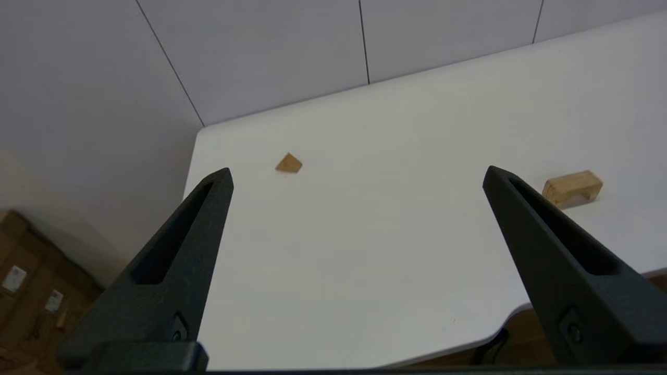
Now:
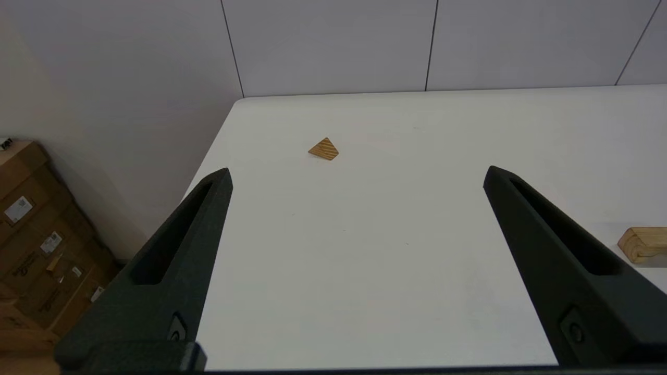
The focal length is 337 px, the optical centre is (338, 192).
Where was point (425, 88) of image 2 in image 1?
[368, 81]
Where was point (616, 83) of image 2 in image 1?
[533, 41]
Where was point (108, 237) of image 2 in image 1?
[106, 281]
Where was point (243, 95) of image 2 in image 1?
[202, 124]
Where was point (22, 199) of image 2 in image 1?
[14, 268]
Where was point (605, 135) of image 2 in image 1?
[528, 94]
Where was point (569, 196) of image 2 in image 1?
[503, 159]
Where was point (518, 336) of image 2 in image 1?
[472, 290]
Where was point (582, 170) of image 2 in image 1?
[511, 133]
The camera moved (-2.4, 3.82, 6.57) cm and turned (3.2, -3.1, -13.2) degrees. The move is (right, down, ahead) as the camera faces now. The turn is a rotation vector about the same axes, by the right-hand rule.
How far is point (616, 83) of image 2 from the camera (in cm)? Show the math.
In image 1: (533, 41)
Lens distortion: small
With the camera's turn undone = (533, 41) rotated by (-3.2, 3.1, 13.2) degrees = (582, 109)
Shift in x = 582 − 616 = -34 px
Pixels from centre = 582 − 338 = 244 px
Depth = (focal length × move right − pixels from centre × move ahead) ÷ shift = (337 × (-2.4) − 244 × 6.57) ÷ (-34) = (-808.8 − 1603.08) ÷ (-34) = -2411.88 ÷ (-34) = 70.9 cm
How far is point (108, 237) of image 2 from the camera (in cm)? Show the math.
In image 1: (106, 281)
Lens distortion: small
With the camera's turn undone = (106, 281) rotated by (-3.2, 3.1, 13.2) degrees = (114, 245)
Shift in y = 245 − 237 = 8 px, too small to triangulate
Depth by eye ≈ 114.1 cm
